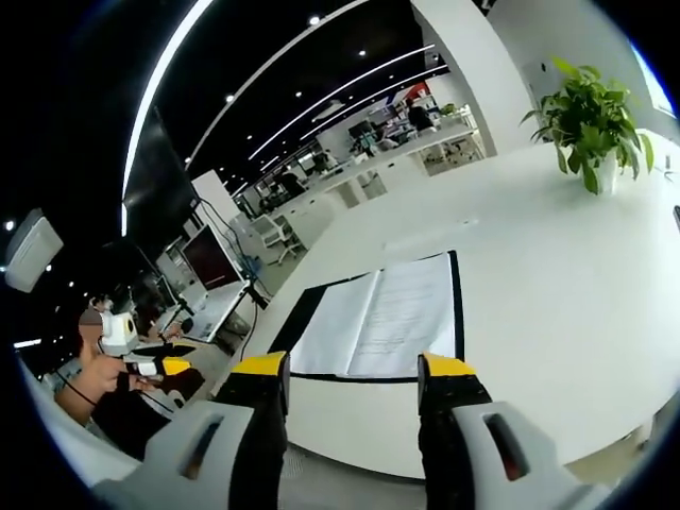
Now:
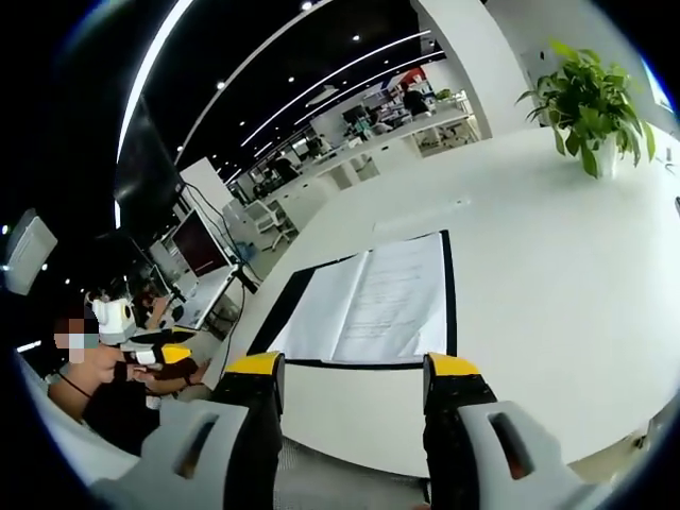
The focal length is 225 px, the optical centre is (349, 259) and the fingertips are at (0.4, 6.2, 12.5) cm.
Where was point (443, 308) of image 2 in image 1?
[452, 325]
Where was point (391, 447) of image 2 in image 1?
[405, 455]
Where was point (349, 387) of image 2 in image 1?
[362, 399]
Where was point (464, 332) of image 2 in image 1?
[471, 348]
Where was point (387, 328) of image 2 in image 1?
[400, 344]
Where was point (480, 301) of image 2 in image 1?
[487, 318]
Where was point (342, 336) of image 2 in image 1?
[356, 352]
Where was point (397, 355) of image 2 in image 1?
[410, 369]
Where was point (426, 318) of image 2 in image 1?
[436, 334]
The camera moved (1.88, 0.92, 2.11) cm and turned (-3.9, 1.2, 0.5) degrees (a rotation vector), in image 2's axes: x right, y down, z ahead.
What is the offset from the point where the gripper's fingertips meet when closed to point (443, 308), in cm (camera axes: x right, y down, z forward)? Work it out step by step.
Match in image 1: (452, 325)
Lens distortion: too large to triangulate
Depth by eye: about 31.8 cm
Right of the camera: about 14.5 cm
Down from the camera: about 7.5 cm
From the fingertips = (right, down, depth) - fingertips = (14.5, 7.5, 31.8) - (0.4, 6.2, 12.5) = (14.1, 1.3, 19.3) cm
Between the fingers? no
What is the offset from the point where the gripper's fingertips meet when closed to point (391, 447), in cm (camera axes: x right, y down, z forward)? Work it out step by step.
Match in image 1: (405, 455)
Lens distortion: too large to triangulate
Depth by eye: about 19.6 cm
Right of the camera: about 5.1 cm
Down from the camera: about 22.7 cm
From the fingertips = (right, down, depth) - fingertips = (5.1, 22.7, 19.6) - (0.4, 6.2, 12.5) = (4.7, 16.5, 7.1) cm
Between the fingers? no
